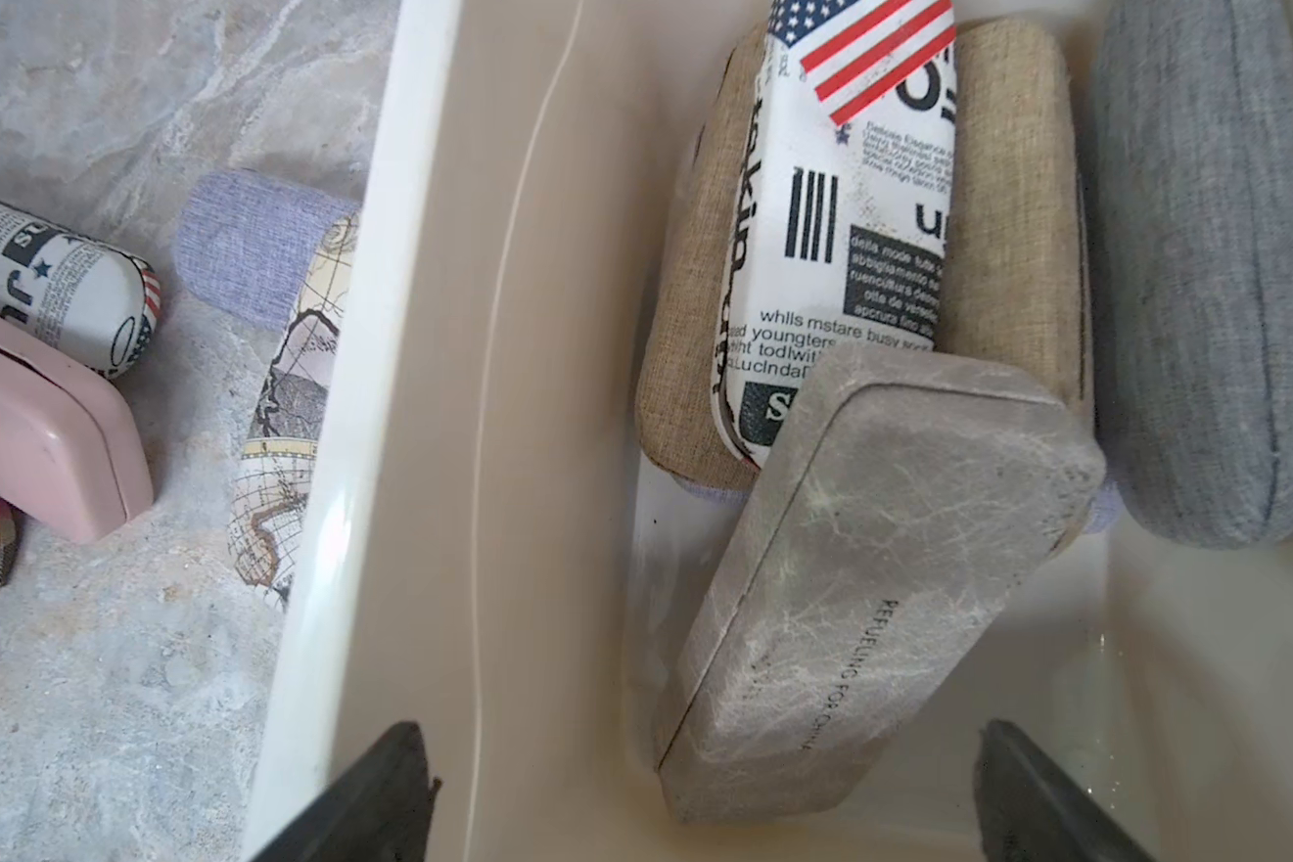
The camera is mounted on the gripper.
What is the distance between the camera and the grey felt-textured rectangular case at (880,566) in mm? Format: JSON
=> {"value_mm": 157}
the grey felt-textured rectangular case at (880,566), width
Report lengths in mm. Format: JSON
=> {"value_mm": 71}
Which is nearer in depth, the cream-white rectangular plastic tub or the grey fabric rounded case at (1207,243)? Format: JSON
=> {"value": "cream-white rectangular plastic tub"}
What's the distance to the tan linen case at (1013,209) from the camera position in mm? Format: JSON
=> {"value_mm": 195}
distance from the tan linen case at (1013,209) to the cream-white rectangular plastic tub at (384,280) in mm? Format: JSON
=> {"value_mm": 171}
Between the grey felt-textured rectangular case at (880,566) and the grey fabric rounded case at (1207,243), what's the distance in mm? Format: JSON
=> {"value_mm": 113}
